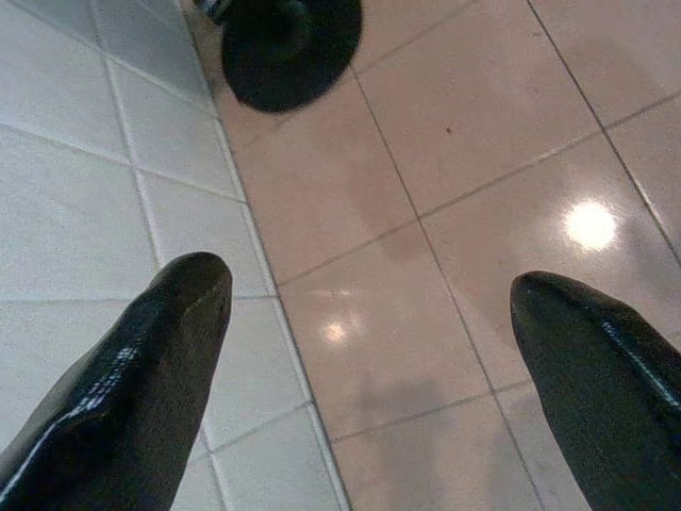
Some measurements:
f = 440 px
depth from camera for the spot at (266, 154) 0.846 m
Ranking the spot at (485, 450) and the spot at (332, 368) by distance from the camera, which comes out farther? The spot at (332, 368)
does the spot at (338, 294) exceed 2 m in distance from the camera No
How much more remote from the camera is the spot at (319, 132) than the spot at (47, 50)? 0.317 m
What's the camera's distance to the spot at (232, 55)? 0.861 m
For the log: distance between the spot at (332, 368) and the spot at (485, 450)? 0.278 m
